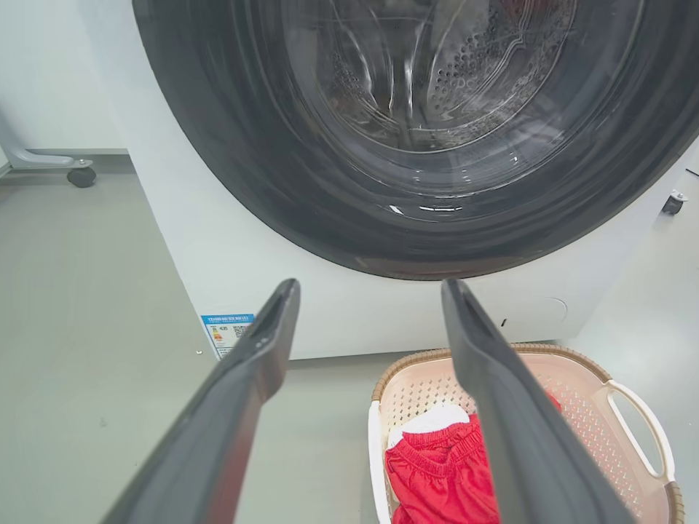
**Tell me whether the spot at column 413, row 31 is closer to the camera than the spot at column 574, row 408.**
Yes

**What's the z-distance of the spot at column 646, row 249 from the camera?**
Roughly 845 mm from the viewpoint.

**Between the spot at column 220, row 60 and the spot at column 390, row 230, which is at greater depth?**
That's the spot at column 390, row 230.

